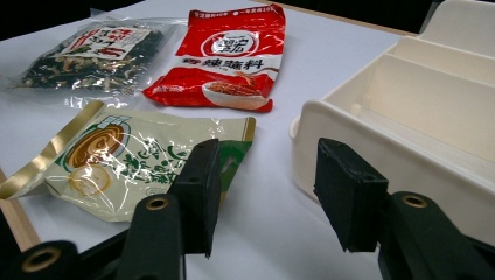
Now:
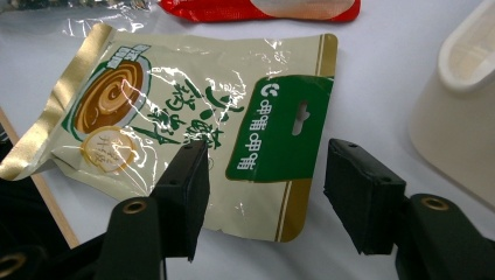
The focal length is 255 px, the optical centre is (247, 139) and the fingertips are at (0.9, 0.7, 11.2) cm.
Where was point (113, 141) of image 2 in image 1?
[95, 175]
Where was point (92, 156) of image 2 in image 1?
[77, 184]
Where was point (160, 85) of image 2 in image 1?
[135, 142]
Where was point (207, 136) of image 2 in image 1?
[165, 176]
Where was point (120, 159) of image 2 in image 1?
[98, 187]
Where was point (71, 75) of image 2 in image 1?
[68, 130]
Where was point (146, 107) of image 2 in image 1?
[123, 155]
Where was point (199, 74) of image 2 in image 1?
[164, 137]
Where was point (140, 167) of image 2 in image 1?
[113, 193]
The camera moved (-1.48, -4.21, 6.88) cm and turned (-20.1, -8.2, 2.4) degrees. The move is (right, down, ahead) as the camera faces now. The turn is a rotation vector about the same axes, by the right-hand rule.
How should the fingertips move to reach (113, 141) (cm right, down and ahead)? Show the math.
Same point in image 1: (95, 175)
Lens distortion: small
Corrected for the turn = (95, 175) rotated by (20.1, 8.2, -2.4) degrees = (140, 90)
Disparity in y = 90 − 141 = -51 px
Pixels from centre = 90 − 139 = -49 px
Depth = (focal length × move down − pixels from centre × move ahead) ÷ disparity = (255 × (-4.21) − (-49) × 6.88) ÷ (-51) = (-1073.55 − (-337.12)) ÷ (-51) = -736.43 ÷ (-51) = 14.4 cm
Right of the camera = (x − centre x) × depth ÷ focal length = (113 − 247) × 14.4 ÷ 255 = -7.6 cm
Down from the camera = (y − centre y) × depth ÷ focal length = (141 − 139) × 14.4 ÷ 255 = 0.1 cm
From the fingertips = (right, down, depth) − fingertips = (-7.6, 0.1, 14.4) − (0.9, 0.7, 11.2) = (-8.5, -0.6, 3.2) cm
Would the fingertips close on that exact spot? no
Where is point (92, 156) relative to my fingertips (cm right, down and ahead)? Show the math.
Same point in image 1: (77, 184)
Lens distortion: small
Corrected for the turn = (77, 184) rotated by (20.1, 8.2, -2.4) degrees = (126, 99)
Disparity in y = 99 − 156 = -57 px
Pixels from centre = 99 − 139 = -40 px
Depth = (focal length × move down − pixels from centre × move ahead) ÷ disparity = (255 × (-4.21) − (-40) × 6.88) ÷ (-57) = (-1073.55 − (-275.2)) ÷ (-57) = -798.35 ÷ (-57) = 14.0 cm
Right of the camera = (x − centre x) × depth ÷ focal length = (92 − 247) × 14.0 ÷ 255 = -8.5 cm
Down from the camera = (y − centre y) × depth ÷ focal length = (156 − 139) × 14.0 ÷ 255 = 0.9 cm
From the fingertips = (right, down, depth) − fingertips = (-8.5, 0.9, 14.0) − (0.9, 0.7, 11.2) = (-9.4, 0.2, 2.8) cm
Would the fingertips close on that exact spot? no
